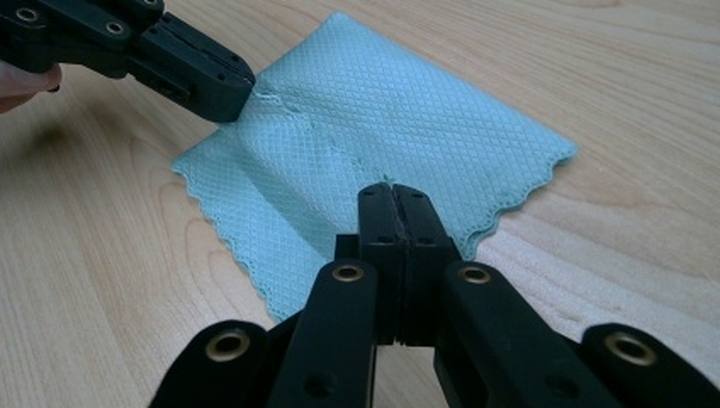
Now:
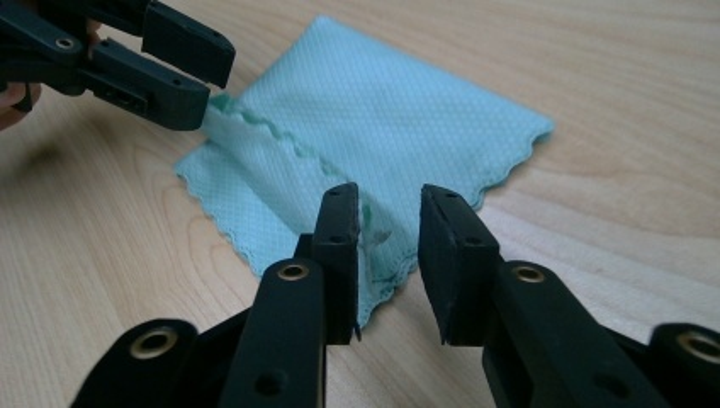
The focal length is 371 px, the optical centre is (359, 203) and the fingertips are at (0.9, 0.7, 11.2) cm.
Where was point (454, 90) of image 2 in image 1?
[474, 103]
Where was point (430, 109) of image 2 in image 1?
[448, 121]
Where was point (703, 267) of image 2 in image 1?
out of view
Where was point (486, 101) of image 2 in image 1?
[507, 117]
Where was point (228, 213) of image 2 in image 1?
[229, 218]
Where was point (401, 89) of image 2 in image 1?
[419, 96]
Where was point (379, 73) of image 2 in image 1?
[397, 78]
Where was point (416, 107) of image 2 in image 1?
[434, 118]
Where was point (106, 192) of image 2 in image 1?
[100, 185]
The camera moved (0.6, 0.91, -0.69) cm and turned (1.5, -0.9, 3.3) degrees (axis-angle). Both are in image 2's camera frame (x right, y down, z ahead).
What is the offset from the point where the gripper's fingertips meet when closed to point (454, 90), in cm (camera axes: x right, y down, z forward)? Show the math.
In image 1: (474, 103)
Lens distortion: small
With the camera's turn undone = (474, 103) rotated by (-1.5, 0.9, -3.3) degrees = (474, 106)
Shift in x = 474 - 454 = 20 px
Pixels from centre = 474 - 359 = 115 px
Depth = (focal length * move right - pixels from centre * move ahead) / shift = (371 * 0.6 - 115 * (-0.69)) / 20 = (222.6 - (-79.35)) / 20 = 301.95 / 20 = 15.1 cm
Right of the camera = (x - centre x) * depth / focal length = (454 - 359) * 15.1 / 371 = 3.9 cm
Down from the camera = (y - centre y) * depth / focal length = (90 - 203) * 15.1 / 371 = -4.6 cm
Offset = (right, down, depth) - fingertips = (3.9, -4.6, 15.1) - (0.9, 0.7, 11.2) = (3.0, -5.3, 3.9) cm
Would the fingertips close on that exact spot? no
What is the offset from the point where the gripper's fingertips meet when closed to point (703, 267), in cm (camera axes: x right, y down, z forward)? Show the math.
In image 1: out of view, so can't triangulate
Depth by eye: about 11.1 cm
Right of the camera = (x - centre x) * depth / focal length = (703 - 359) * 11.1 / 371 = 10.3 cm
Down from the camera = (y - centre y) * depth / focal length = (267 - 203) * 11.1 / 371 = 1.9 cm
Offset = (right, down, depth) - fingertips = (10.3, 1.9, 11.1) - (0.9, 0.7, 11.2) = (9.4, 1.2, -0.1) cm
Would the fingertips close on that exact spot? no
